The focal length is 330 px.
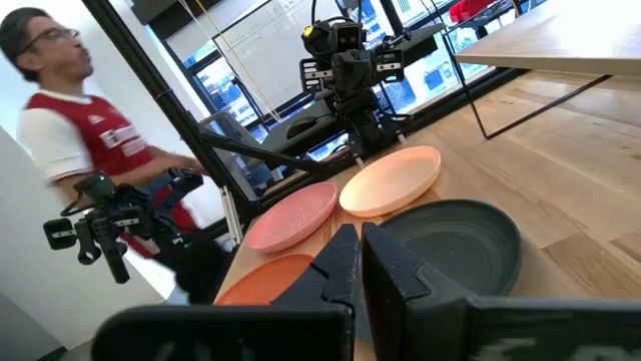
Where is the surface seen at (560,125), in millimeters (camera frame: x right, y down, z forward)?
(327, -76, 451)

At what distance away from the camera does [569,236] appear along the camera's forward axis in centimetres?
29.3

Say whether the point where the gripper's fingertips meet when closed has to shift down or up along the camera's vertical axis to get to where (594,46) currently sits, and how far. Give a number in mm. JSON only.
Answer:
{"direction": "up", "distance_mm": 116}

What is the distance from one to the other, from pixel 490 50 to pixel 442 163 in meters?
0.199

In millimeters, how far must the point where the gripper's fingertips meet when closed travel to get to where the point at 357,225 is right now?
407

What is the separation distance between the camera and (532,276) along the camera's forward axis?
0.914 ft

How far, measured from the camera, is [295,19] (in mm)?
3065

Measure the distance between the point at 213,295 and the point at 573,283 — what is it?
20.86 inches

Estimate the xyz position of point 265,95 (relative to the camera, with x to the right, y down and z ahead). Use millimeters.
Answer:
(-630, -863, 3323)

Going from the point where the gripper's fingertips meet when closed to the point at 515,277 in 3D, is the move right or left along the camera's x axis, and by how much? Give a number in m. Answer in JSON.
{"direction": "right", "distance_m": 0.148}

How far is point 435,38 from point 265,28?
2.525 meters

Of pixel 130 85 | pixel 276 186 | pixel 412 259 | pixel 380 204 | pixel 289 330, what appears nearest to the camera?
pixel 289 330

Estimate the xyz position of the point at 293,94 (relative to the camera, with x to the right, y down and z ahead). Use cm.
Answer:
(-34.1, -86.9, 331.1)

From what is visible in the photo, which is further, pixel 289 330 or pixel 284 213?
pixel 284 213

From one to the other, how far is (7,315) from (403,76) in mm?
3250

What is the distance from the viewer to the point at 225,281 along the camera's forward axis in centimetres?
59.0

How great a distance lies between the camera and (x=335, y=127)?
1.070m

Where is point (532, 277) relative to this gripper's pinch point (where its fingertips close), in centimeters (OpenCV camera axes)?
(16.7, 6.6, 16.9)

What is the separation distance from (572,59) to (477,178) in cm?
23.1

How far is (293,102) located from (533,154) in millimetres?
3065

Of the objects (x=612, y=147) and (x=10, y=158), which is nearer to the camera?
(x=612, y=147)

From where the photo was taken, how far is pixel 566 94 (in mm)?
516

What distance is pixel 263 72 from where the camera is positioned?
3.238 meters

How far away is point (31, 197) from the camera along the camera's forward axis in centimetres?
209.8

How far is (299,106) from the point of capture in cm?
334.8

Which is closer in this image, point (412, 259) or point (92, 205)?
point (412, 259)

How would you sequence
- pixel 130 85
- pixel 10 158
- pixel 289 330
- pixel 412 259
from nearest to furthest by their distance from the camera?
pixel 289 330 → pixel 412 259 → pixel 10 158 → pixel 130 85
